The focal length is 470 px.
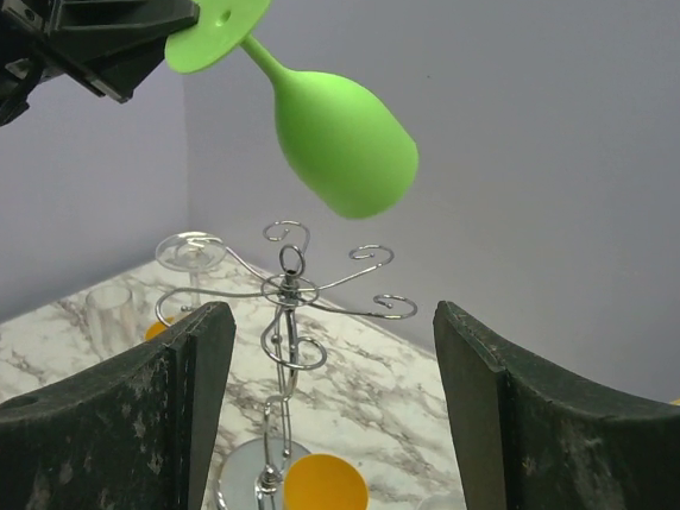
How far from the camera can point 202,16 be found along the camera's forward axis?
244 mm

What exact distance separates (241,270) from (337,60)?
513 millimetres

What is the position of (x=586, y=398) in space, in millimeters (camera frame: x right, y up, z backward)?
(38, -22, -70)

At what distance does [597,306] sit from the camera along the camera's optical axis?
708mm

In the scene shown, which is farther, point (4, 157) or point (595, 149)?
point (4, 157)

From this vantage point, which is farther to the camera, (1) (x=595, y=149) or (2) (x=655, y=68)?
(1) (x=595, y=149)

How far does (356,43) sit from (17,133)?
0.578 metres

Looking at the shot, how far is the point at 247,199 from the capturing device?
1042 mm

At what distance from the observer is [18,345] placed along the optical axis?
780 millimetres

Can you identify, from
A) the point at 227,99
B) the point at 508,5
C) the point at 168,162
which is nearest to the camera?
the point at 508,5

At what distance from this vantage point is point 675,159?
0.583 m

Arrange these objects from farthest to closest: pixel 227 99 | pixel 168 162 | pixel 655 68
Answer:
pixel 168 162 > pixel 227 99 > pixel 655 68

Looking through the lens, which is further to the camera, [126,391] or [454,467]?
[454,467]

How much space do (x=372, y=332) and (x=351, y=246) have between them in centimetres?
17.8

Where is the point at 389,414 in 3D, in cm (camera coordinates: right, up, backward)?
(8.0, -25.9, -75.6)

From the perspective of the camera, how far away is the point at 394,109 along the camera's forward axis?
0.766 meters

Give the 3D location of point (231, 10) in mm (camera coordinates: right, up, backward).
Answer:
(-53, 120, -227)

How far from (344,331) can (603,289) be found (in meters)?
0.468

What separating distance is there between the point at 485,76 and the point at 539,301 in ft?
1.199

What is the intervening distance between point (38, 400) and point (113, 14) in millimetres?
260

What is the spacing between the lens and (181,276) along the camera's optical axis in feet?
3.352

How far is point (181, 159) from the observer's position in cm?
109.2

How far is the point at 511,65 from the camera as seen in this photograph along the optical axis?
64.4 cm
